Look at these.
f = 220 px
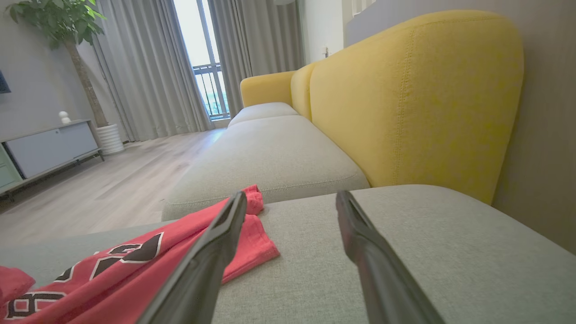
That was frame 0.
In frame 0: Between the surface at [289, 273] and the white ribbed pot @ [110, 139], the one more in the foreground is the surface at [289, 273].
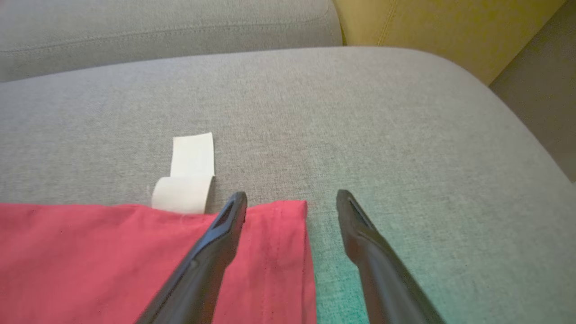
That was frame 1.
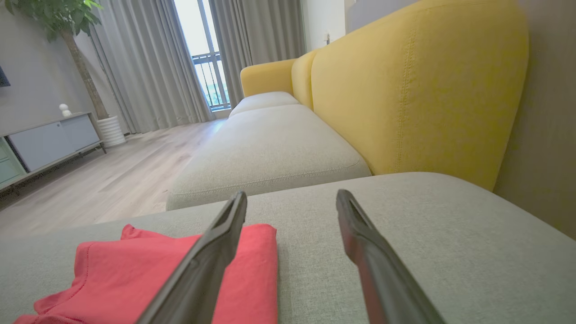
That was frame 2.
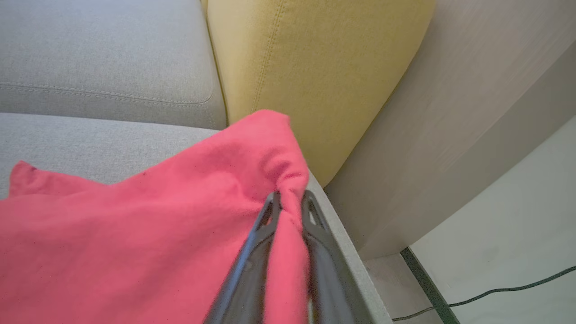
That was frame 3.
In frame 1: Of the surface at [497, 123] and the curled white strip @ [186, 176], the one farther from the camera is the surface at [497, 123].
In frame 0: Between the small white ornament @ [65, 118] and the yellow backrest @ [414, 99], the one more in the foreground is the yellow backrest.
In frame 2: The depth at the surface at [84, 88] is nine feet.
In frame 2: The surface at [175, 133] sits ten feet from the camera.
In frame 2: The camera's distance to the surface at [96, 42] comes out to ten feet.
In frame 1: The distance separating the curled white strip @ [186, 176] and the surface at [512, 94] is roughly two feet.
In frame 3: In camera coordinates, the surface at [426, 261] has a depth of two feet.
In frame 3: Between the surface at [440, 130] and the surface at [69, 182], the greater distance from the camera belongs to the surface at [440, 130].
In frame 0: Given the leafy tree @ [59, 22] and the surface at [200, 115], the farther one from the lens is the surface at [200, 115].
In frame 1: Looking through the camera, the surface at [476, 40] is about one foot away.
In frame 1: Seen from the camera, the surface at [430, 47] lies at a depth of one foot.
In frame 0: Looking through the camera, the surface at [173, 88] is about eleven feet away.
